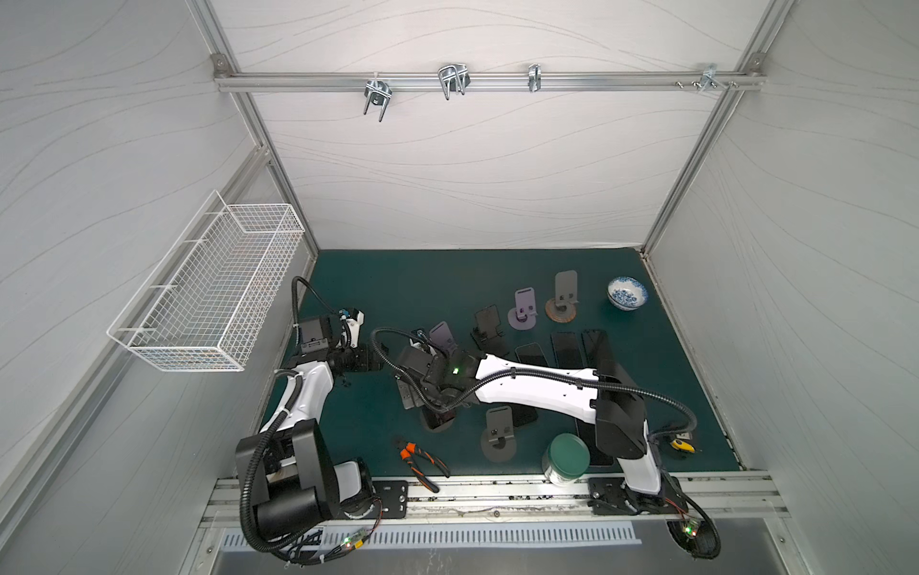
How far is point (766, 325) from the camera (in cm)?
79.0
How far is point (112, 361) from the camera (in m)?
0.530
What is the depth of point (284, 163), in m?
1.012
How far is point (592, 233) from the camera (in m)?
1.235
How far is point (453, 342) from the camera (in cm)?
94.5
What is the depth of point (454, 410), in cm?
53.7
